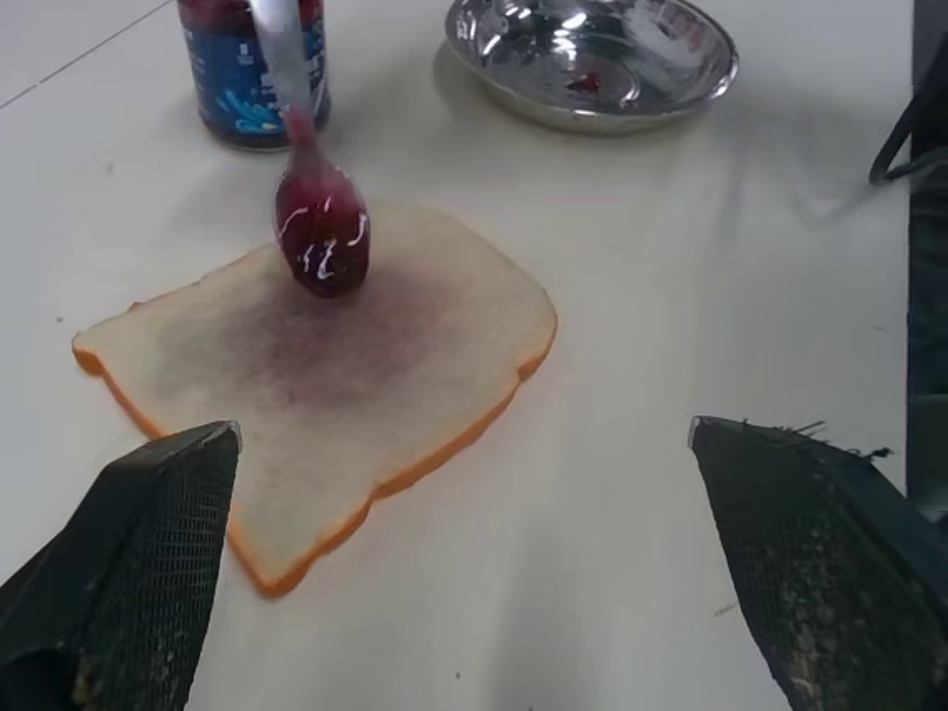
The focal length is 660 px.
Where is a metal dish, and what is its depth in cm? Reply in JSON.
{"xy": [596, 45], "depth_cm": 33.8}
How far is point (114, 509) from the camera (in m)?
0.069
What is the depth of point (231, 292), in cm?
21.9
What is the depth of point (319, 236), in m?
0.199
